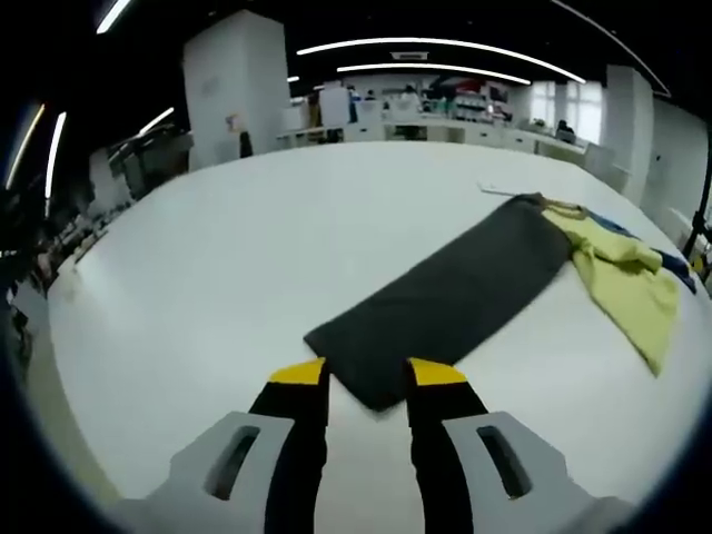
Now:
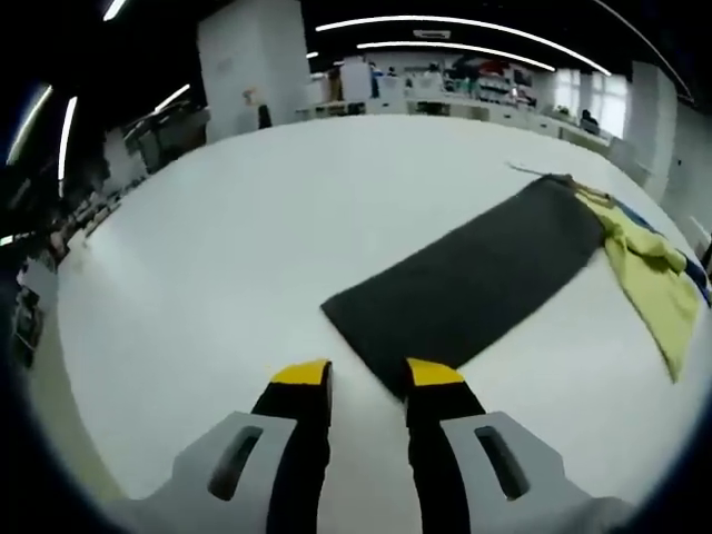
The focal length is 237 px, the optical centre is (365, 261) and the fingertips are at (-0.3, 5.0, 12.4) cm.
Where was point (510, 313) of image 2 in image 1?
[482, 328]
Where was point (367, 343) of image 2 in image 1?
[352, 366]
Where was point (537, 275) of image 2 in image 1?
[509, 291]
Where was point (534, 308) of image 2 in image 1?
[504, 322]
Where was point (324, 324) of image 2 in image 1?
[308, 353]
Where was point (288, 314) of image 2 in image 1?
[275, 343]
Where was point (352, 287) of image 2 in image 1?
[334, 318]
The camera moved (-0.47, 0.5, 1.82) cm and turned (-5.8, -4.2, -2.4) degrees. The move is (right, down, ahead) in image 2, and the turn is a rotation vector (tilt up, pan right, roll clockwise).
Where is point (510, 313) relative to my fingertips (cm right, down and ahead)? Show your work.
In image 1: (482, 328)
Lens distortion: too large to triangulate
Depth ~ 14.2 cm
Right of the camera ~ 10.2 cm
Down from the camera ~ 3.7 cm
Offset = (right, down, depth) - fingertips = (10.2, 3.7, 14.2) - (-0.3, 5.0, 12.4) = (10.5, -1.3, 1.8) cm
Would the fingertips close on that exact spot? no
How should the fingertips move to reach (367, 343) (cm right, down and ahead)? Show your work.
In image 1: (352, 366)
Lens distortion: small
Without the rotation = (352, 366) rotated by (5.8, 4.2, 2.4) degrees = (366, 338)
Disparity in y = 338 - 343 = -5 px, too small to triangulate
Depth ~ 14.0 cm
Right of the camera ~ 0.1 cm
Down from the camera ~ 5.1 cm
Offset = (right, down, depth) - fingertips = (0.1, 5.1, 14.0) - (-0.3, 5.0, 12.4) = (0.4, 0.1, 1.6) cm
Would the fingertips close on that exact spot? no
